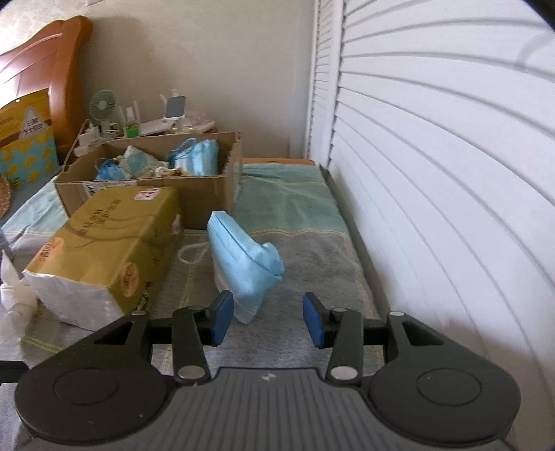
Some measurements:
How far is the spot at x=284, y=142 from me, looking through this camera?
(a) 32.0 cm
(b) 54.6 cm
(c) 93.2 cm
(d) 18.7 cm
c
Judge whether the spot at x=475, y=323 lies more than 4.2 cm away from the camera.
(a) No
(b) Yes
b
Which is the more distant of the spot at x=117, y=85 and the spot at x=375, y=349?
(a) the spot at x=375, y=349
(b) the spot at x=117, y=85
b
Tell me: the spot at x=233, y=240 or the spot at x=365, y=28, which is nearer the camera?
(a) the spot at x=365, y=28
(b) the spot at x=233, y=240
b
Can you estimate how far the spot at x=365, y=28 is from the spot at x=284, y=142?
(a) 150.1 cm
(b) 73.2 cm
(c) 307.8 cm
b
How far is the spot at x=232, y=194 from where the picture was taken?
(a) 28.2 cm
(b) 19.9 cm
a
